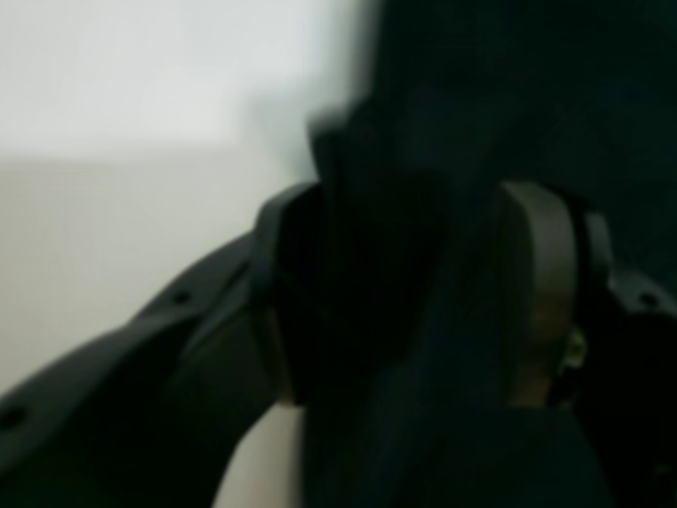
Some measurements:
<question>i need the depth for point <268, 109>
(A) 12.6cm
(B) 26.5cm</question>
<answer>(A)</answer>
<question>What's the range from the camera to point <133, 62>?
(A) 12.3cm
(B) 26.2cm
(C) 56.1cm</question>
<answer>(A)</answer>
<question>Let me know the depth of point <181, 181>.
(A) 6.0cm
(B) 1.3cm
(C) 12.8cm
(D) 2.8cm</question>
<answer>(C)</answer>
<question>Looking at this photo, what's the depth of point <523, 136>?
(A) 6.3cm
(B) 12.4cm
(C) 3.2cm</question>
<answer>(B)</answer>
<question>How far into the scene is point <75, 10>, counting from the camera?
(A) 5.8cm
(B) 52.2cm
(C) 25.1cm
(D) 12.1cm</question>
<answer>(D)</answer>
